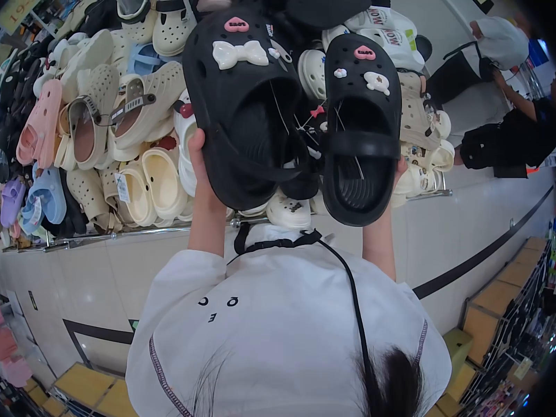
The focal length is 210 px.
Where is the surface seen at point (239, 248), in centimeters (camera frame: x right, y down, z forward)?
(-7.6, 8.0, 41.8)

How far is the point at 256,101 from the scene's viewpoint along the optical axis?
0.245 m

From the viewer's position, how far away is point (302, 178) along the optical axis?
47.3cm

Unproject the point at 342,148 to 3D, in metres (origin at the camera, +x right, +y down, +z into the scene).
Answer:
(0.063, -0.058, 0.197)

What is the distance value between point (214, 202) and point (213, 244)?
71 mm

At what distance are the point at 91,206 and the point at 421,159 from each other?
100.1 cm

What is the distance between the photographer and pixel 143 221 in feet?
1.624

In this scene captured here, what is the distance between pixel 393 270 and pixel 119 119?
0.645 m

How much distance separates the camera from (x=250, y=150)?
0.257m

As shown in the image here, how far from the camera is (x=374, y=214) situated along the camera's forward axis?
0.825 ft

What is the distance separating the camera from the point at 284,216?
480 millimetres

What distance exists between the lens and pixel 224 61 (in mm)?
167

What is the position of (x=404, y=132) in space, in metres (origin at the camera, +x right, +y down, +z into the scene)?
(0.342, -0.201, 0.470)

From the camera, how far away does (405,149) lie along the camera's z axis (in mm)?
551

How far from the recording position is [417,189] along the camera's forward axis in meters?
0.541
